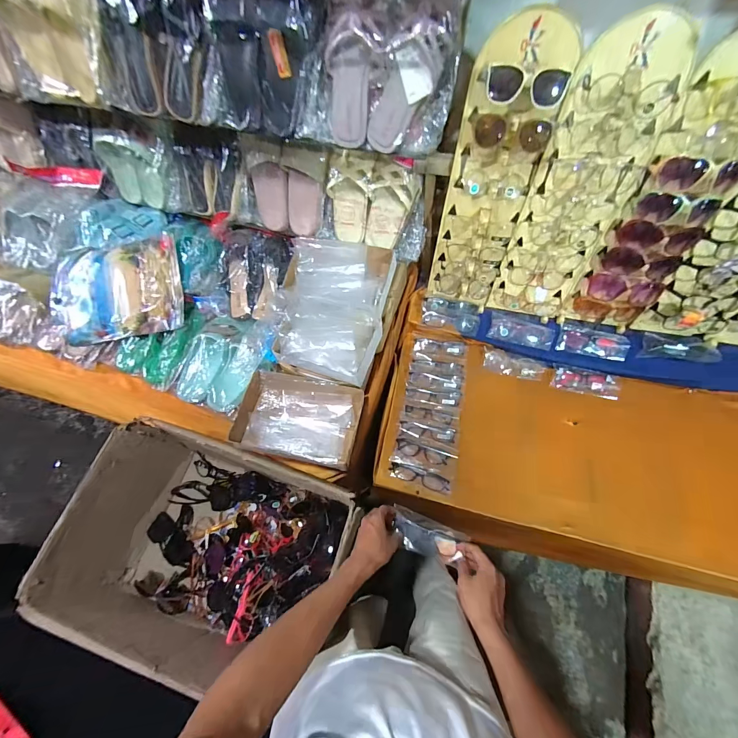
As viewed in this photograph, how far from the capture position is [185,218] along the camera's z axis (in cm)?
89.0

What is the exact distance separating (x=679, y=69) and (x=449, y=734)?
3.046 ft

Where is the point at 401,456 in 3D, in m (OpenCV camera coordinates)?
(0.074, 0.202, 0.773)

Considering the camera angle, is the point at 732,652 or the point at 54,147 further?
the point at 732,652

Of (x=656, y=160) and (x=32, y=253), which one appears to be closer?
(x=656, y=160)

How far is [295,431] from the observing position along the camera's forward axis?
0.678 meters

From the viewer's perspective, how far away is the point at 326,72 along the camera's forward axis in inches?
21.79

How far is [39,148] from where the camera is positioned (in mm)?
894

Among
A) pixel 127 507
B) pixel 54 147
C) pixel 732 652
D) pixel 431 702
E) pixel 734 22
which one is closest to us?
pixel 431 702

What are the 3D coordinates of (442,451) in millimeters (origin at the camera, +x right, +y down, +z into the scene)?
(171, 190, 774)

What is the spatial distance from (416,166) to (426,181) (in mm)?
45

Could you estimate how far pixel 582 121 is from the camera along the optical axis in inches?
22.05

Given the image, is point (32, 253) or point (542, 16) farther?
point (32, 253)

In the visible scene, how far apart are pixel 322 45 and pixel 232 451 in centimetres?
72.8

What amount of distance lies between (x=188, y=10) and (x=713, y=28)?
0.861 metres

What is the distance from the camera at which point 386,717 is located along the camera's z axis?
0.347 m

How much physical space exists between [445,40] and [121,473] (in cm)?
98.6

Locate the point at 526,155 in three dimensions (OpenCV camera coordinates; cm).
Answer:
(28.9, -39.3, 61.5)

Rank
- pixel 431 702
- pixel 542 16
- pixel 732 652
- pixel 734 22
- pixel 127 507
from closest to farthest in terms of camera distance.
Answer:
pixel 431 702 → pixel 542 16 → pixel 734 22 → pixel 127 507 → pixel 732 652

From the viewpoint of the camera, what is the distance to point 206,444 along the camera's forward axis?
69.7cm

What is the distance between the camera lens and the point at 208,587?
2.463ft

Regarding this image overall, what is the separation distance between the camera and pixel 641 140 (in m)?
0.568

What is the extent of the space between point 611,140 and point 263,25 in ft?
1.898
